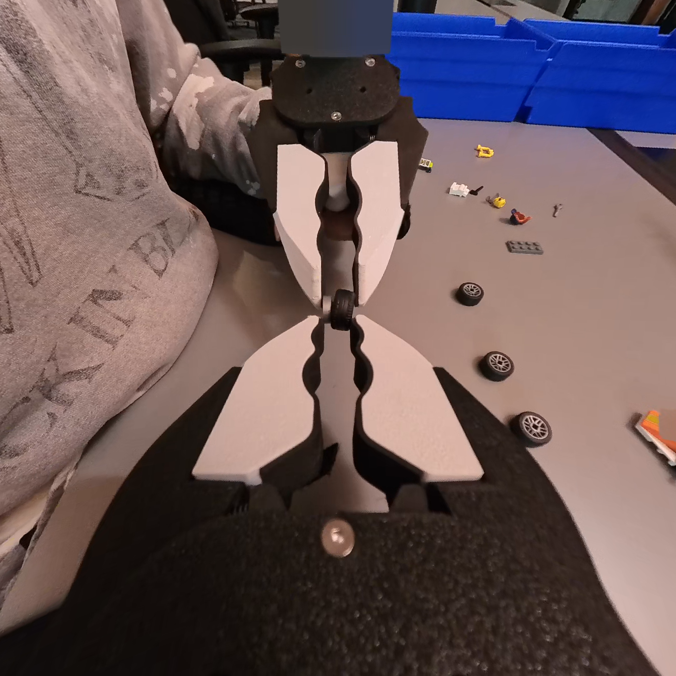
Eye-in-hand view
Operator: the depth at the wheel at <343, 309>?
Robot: Depth: 13.7 cm.
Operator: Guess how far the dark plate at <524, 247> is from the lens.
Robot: Maybe 29.1 cm.
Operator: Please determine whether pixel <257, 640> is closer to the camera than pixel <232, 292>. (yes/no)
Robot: yes
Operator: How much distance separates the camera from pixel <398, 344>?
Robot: The depth is 10.6 cm.
